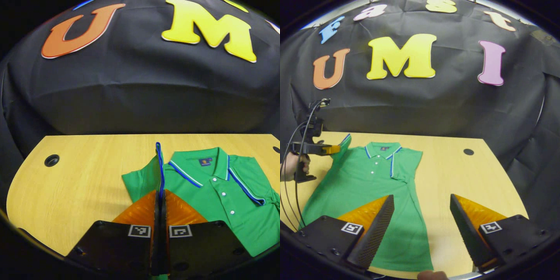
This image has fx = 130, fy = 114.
Q1. Quick one: depth of the worktop near (78, 187)? [inches]
A1. 8.9 inches.

Q2. Given 3 inches, is the spot at (107, 220) nearer the camera than that?
A2. No.

Q3. Tell me which of the shirt near (226, 199) and the spot at (81, 201) sits nearer to the lens.
A3. The shirt near (226, 199).

Q4. How far from the camera would you say the spot at (211, 92) is? [inches]
A4. 11.8 inches.

Q5. the depth at the spot at (189, 195)? [inches]
A5. 7.7 inches.

Q6. Between the spot at (129, 199) and the spot at (147, 152), what's closest to the camera?
A6. The spot at (129, 199).

Q7. Find the distance between the spot at (181, 186) and the camera. [inches]
A7. 8.5 inches.

